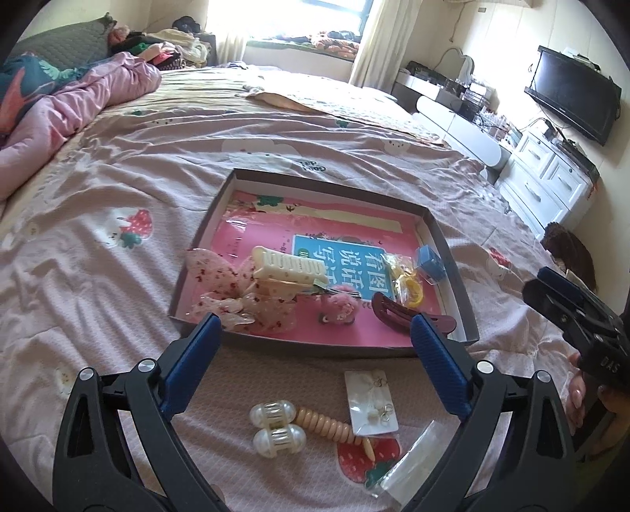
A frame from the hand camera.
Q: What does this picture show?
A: A gripper's view of a bedroom, with a shallow pink-lined box of hair accessories and a few small items lying in front of it.
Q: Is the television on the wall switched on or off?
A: It looks switched off.
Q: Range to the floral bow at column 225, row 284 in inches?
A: 8 in.
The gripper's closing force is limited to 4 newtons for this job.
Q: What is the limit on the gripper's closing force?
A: The closing force is limited to 4 newtons.
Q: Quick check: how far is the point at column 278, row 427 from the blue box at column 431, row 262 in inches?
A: 10 in.
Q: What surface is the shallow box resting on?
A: It is resting on a bed covered with a wrinkled, pale pinkish sheet.
